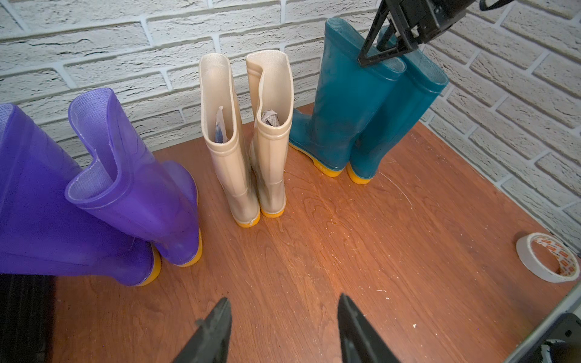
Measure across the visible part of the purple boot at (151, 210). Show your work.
True span ≈ 26.5 cm
Endpoints: (70, 123), (197, 260)
Apparent span = sqrt((197 - 70)^2 + (260 - 123)^2) = 187 px
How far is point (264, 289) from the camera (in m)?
0.384
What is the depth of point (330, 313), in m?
0.368
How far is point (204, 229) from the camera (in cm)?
44.0
